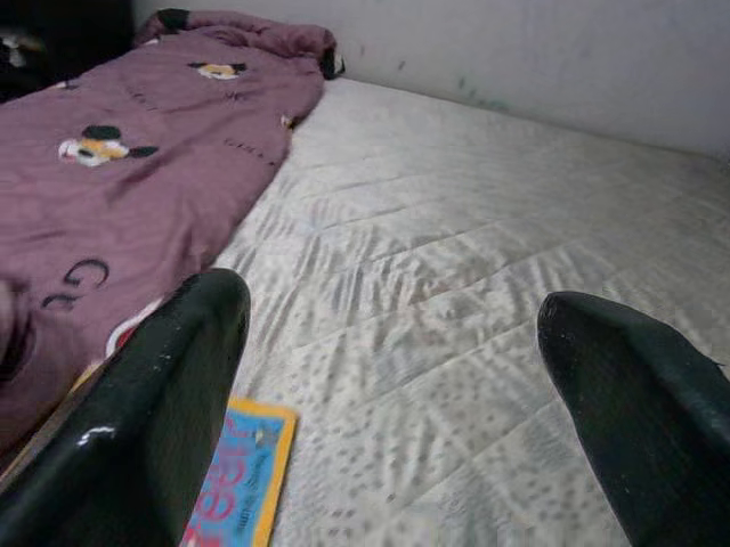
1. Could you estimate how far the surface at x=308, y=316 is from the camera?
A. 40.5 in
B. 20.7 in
B. 20.7 in
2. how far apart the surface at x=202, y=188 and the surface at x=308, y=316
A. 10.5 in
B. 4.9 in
A. 10.5 in
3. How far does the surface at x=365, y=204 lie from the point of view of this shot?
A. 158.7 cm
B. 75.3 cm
B. 75.3 cm
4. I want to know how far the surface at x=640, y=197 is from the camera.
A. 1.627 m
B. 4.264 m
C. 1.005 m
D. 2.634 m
C. 1.005 m
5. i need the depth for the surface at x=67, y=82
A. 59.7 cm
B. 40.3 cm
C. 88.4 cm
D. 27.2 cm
C. 88.4 cm
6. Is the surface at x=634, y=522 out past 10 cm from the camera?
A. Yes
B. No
B. No
